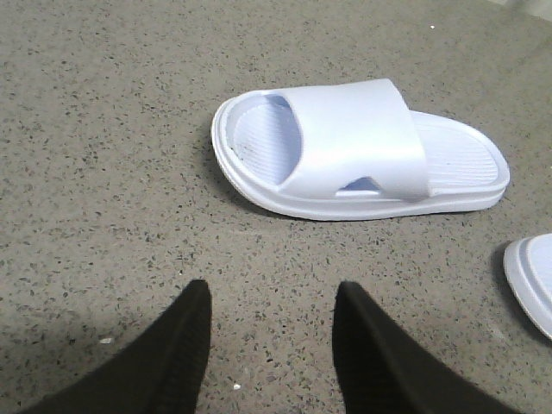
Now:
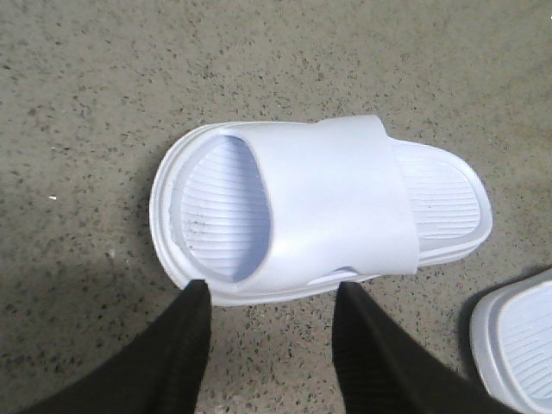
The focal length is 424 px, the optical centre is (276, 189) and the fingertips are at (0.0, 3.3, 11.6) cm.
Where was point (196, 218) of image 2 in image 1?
[246, 145]
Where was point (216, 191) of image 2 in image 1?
[259, 133]
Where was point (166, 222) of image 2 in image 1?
[222, 136]
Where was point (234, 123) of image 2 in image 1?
[272, 91]
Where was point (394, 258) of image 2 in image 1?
[409, 174]
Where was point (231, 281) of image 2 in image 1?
[274, 184]
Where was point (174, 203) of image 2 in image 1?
[228, 127]
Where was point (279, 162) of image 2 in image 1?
[308, 105]
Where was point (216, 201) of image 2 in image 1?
[260, 138]
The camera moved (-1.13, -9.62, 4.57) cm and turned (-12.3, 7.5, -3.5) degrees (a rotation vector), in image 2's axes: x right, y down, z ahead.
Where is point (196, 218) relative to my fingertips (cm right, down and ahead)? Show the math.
Same point in image 1: (246, 145)
Lens distortion: small
Without the rotation = (246, 145) rotated by (12.3, -7.5, 3.5) degrees = (192, 44)
Disparity in y = 44 - 218 = -174 px
Pixels from centre = 44 - 189 = -145 px
Depth = (focal length * move down - pixels from centre * move ahead) / disparity = (424 * (-9.62) - (-145) * 4.57) / (-174) = (-4078.88 - (-662.65)) / (-174) = -3416.23 / (-174) = 19.6 cm
Right of the camera = (x - centre x) * depth / focal length = (196 - 276) * 19.6 / 424 = -3.7 cm
Down from the camera = (y - centre y) * depth / focal length = (218 - 189) * 19.6 / 424 = 1.3 cm
Offset = (right, down, depth) - fingertips = (-3.7, 1.3, 19.6) - (0.0, 3.3, 11.6) = (-3.7, -2.0, 8.0) cm
Between the fingers? no
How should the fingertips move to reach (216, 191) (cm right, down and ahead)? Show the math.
Same point in image 1: (259, 133)
Lens distortion: small
Without the rotation = (259, 133) rotated by (12.3, -7.5, 3.5) degrees = (207, 32)
Disparity in y = 32 - 191 = -159 px
Pixels from centre = 32 - 189 = -157 px
Depth = (focal length * move down - pixels from centre * move ahead) / disparity = (424 * (-9.62) - (-157) * 4.57) / (-159) = (-4078.88 - (-717.49)) / (-159) = -3361.39 / (-159) = 21.1 cm
Right of the camera = (x - centre x) * depth / focal length = (216 - 276) * 21.1 / 424 = -3.0 cm
Down from the camera = (y - centre y) * depth / focal length = (191 - 189) * 21.1 / 424 = 0.1 cm
Offset = (right, down, depth) - fingertips = (-3.0, 0.1, 21.1) - (0.0, 3.3, 11.6) = (-3.0, -3.2, 9.5) cm
Between the fingers? no
